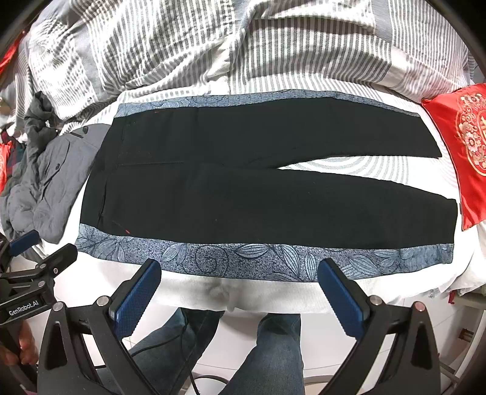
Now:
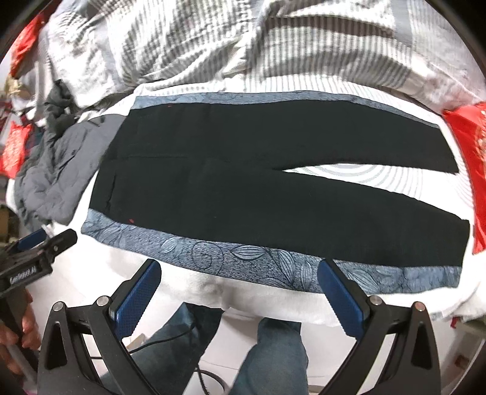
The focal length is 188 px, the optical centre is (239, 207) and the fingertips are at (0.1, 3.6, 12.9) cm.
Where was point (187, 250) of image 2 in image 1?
[190, 256]
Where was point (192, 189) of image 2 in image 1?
[188, 194]
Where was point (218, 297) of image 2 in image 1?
[225, 300]
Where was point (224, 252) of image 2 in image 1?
[228, 253]
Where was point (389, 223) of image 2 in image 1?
[382, 209]
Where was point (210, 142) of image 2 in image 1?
[202, 146]
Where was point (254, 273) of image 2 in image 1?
[260, 270]
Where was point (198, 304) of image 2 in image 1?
[203, 309]
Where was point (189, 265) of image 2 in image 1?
[194, 270]
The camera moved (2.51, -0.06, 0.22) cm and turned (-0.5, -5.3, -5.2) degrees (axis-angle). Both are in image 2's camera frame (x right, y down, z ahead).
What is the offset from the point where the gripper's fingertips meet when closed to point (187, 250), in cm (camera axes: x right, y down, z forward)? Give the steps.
Match in image 1: (190, 256)
Lens distortion: small
Without the rotation = (190, 256) rotated by (0.5, 5.3, 5.2) degrees = (204, 250)
Disparity in x = 204 − 187 = 17 px
Pixels from centre = 204 − 239 = -35 px
Depth = (focal length × move right − pixels from centre × move ahead) / disparity = (188 × 2.51 − (-35) × 0.22) / 17 = (471.88 − (-7.7)) / 17 = 479.58 / 17 = 28.2 cm
Right of the camera ≈ -8.1 cm
Down from the camera ≈ 6.8 cm
From the fingertips = (right, down, depth) − fingertips = (-8.1, 6.8, 28.2) − (0.1, 3.6, 12.9) = (-8.2, 3.2, 15.3) cm
If I closed now, would that point be between the fingertips? no
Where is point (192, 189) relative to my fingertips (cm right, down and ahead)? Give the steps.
Match in image 1: (188, 194)
Lens distortion: small
Without the rotation = (188, 194) rotated by (0.5, 5.3, 5.2) degrees = (208, 189)
Disparity in x = 208 − 192 = 16 px
Pixels from centre = 208 − 239 = -31 px
Depth = (focal length × move right − pixels from centre × move ahead) / disparity = (188 × 2.51 − (-31) × 0.22) / 16 = (471.88 − (-6.82)) / 16 = 478.7 / 16 = 29.9 cm
Right of the camera = (x − centre x) × depth / focal length = (192 − 239) × 29.9 / 188 = -7.5 cm
Down from the camera = (y − centre y) × depth / focal length = (189 − 207) × 29.9 / 188 = -2.9 cm
From the fingertips = (right, down, depth) − fingertips = (-7.5, -2.9, 29.9) − (0.1, 3.6, 12.9) = (-7.6, -6.5, 17.0) cm
If I closed now, would that point be between the fingertips? no
